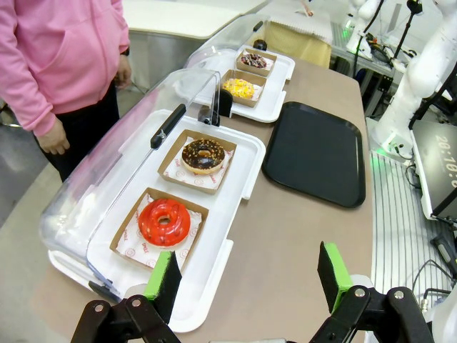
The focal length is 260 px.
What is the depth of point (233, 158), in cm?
59.3
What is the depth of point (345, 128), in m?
0.748
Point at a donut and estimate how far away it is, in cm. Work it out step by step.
Location: (164, 221)
Opposite edges: (138, 222), (189, 222)
Size in pixels = 189 - 138 = 51 px
True size ≈ 8.9 cm
Depth = focal length * true size / size in pixels = 260 * 8.9 / 51 = 45.4 cm
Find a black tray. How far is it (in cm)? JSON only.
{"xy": [315, 153], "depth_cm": 65.3}
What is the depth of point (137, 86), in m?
2.310
